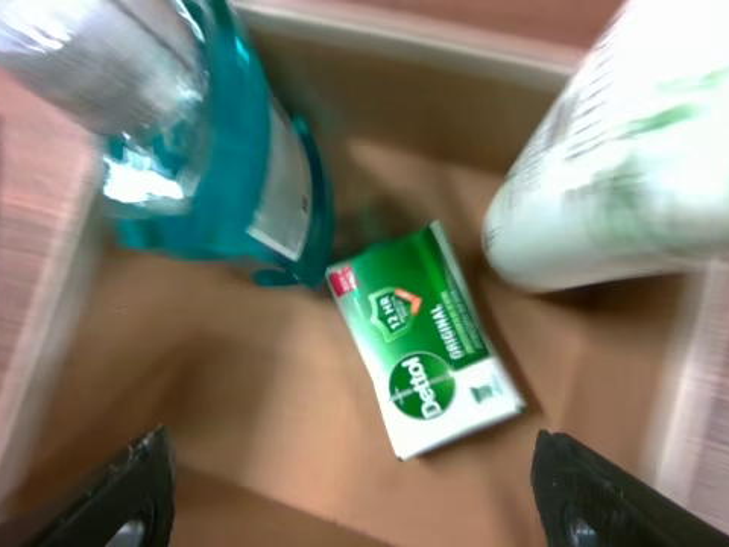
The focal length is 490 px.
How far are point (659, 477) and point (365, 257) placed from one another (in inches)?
5.20

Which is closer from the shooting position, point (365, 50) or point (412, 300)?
point (365, 50)

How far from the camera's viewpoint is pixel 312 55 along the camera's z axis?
17.0 cm

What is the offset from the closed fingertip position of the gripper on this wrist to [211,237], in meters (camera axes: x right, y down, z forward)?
(-0.041, -0.044, 0.038)

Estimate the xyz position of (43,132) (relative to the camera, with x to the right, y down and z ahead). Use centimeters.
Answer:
(-18.4, -8.0, 28.0)

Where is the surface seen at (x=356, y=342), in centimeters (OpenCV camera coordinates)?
(-0.4, 3.0, 21.5)

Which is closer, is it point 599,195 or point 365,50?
point 599,195

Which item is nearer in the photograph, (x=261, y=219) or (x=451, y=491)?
(x=261, y=219)

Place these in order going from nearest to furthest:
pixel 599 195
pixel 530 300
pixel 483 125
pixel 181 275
1. pixel 599 195
2. pixel 483 125
3. pixel 530 300
4. pixel 181 275

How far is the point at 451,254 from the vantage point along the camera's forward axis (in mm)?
212

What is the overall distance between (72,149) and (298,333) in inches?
6.63

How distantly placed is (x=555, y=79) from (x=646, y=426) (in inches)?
4.03

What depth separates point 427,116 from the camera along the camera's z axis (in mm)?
192

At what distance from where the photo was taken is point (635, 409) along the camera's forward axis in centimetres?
14.6

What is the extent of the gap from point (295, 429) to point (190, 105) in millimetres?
169

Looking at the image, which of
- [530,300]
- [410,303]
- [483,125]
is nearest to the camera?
[483,125]

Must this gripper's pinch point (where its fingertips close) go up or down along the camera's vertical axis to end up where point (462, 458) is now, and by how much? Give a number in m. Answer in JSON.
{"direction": "down", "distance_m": 0.050}

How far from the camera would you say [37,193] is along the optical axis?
275 millimetres

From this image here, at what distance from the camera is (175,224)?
0.398ft

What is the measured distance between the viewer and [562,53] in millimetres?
244

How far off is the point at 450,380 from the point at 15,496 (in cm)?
15.7

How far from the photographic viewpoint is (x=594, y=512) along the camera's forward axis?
0.073 metres

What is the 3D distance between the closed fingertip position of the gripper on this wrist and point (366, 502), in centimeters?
15.2

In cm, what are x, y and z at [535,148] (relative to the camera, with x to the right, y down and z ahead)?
(4.8, -3.5, 13.8)

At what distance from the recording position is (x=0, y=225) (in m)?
0.276

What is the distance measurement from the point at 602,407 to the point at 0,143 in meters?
0.338

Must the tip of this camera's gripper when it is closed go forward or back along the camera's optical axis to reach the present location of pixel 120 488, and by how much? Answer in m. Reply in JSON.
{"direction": "back", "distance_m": 0.022}
